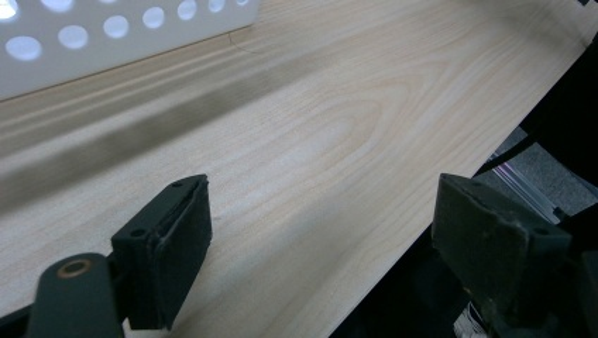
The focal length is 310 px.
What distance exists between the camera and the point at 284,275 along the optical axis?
0.11 metres

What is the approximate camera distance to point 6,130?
0.11 metres

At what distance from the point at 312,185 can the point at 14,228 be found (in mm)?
102

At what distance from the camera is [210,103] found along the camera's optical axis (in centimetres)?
13.7

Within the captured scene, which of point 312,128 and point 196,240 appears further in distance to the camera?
point 312,128

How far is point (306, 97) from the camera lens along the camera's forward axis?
155 millimetres

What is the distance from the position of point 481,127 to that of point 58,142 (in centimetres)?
21.3

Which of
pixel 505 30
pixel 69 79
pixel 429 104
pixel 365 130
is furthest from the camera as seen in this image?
pixel 505 30

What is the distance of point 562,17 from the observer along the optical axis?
29.6 cm

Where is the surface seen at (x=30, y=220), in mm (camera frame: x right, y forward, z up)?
(-85, 96, -16)

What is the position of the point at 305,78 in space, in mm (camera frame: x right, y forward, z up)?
(3, 162, 48)

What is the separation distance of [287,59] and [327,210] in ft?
0.28

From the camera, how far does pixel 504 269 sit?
0.223 ft

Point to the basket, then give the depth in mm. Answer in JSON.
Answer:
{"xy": [106, 42], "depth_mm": 117}

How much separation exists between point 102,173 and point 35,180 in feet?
0.06

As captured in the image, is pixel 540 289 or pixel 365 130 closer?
pixel 540 289

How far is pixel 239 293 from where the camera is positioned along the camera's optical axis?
0.10 meters

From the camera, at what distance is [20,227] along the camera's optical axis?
0.311 feet
